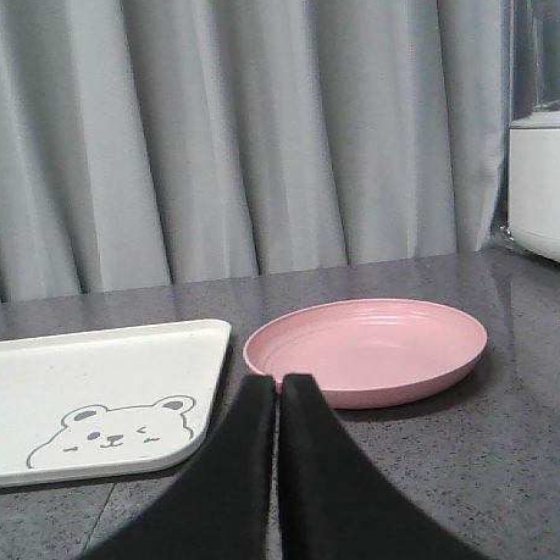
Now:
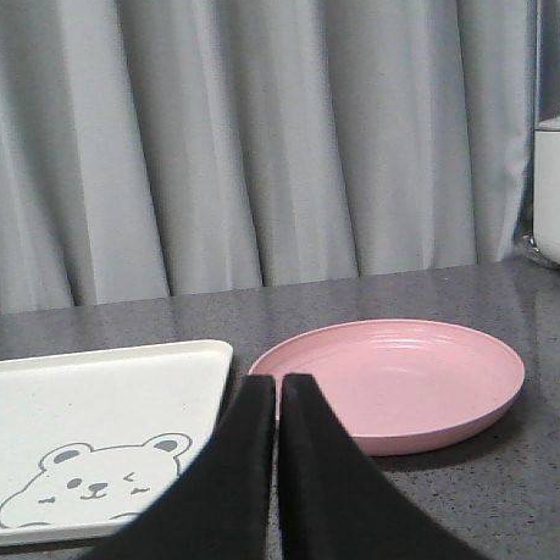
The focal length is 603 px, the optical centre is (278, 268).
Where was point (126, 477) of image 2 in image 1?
[139, 430]
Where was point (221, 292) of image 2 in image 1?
[219, 280]
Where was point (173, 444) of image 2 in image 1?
[179, 404]
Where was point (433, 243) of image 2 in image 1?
[417, 234]
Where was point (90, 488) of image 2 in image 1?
[108, 439]
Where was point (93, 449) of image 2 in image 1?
[108, 409]
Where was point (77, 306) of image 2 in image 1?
[85, 294]
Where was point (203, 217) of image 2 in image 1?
[202, 210]
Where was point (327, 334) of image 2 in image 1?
[316, 313]
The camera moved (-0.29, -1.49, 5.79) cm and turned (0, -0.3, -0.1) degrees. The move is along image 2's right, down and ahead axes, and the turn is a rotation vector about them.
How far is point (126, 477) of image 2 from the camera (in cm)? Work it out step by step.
In image 1: (139, 430)
Lens distortion: small
Without the rotation = (139, 430) rotated by (0, 0.3, 0.1) degrees = (142, 430)
Disparity in y = 430 − 477 = -47 px
Pixels from centre = 430 − 268 = 162 px
Depth = (focal length × move down − pixels from centre × move ahead) / disparity = (603 × (-1.49) − 162 × 5.79) / (-47) = (-898.47 − 937.98) / (-47) = -1836.45 / (-47) = 39.1 cm
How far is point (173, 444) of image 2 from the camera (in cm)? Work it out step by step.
In image 1: (179, 404)
Lens distortion: small
Without the rotation = (179, 404) rotated by (0, 0.3, 0.1) degrees = (182, 404)
Disparity in y = 404 − 444 = -40 px
Pixels from centre = 404 − 268 = 136 px
Depth = (focal length × move down − pixels from centre × move ahead) / disparity = (603 × (-1.49) − 136 × 5.79) / (-40) = (-898.47 − 787.44) / (-40) = -1685.91 / (-40) = 42.1 cm
